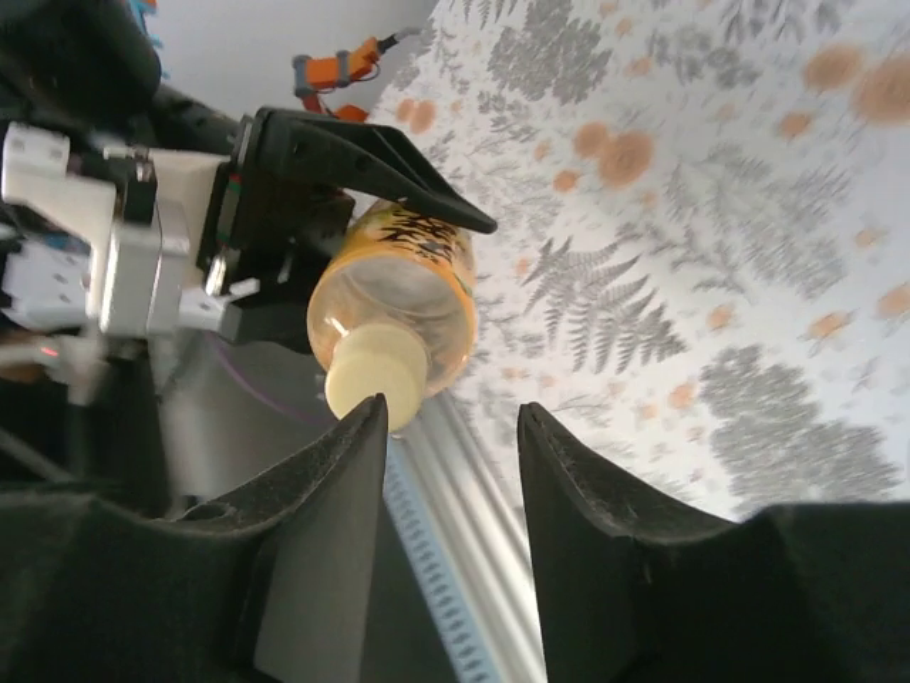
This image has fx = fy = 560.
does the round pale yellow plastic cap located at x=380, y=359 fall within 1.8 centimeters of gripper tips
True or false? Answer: false
